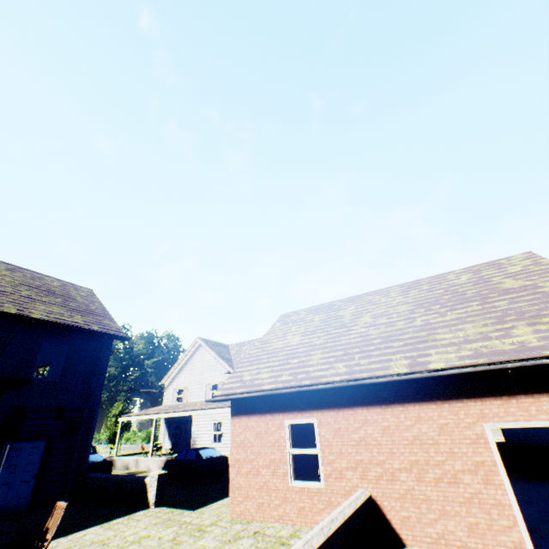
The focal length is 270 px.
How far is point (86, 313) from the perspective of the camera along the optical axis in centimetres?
1527

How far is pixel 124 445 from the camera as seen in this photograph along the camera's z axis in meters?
66.7

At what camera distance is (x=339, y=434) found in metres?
7.35

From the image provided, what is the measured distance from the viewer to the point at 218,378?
1129 inches

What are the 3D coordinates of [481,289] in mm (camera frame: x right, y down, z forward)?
(7111, 515, 9422)

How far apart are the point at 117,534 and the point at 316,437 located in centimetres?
580

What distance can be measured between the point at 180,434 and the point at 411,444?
93.4ft

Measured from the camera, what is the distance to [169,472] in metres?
16.9

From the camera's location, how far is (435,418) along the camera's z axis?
643 cm

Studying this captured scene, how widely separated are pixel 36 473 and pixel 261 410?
9.30m

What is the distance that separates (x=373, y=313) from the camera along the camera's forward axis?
1098 centimetres

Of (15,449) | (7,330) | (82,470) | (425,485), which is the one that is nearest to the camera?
(425,485)

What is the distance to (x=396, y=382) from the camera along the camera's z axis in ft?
22.2

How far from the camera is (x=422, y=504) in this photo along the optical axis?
599 cm

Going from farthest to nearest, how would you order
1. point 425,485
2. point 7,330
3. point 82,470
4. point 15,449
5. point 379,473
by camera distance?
point 82,470 → point 7,330 → point 15,449 → point 379,473 → point 425,485

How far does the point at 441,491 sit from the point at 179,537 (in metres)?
6.29

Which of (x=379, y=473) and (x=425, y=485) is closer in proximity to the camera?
(x=425, y=485)

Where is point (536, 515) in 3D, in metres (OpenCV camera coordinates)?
(6.82, 6.26, 7.14)

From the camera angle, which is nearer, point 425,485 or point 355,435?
point 425,485

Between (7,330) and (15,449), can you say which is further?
(7,330)

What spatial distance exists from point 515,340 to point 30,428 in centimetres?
1677

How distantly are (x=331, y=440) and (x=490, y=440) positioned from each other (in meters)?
3.55

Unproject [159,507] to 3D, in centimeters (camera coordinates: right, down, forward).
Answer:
(-392, 797, 940)
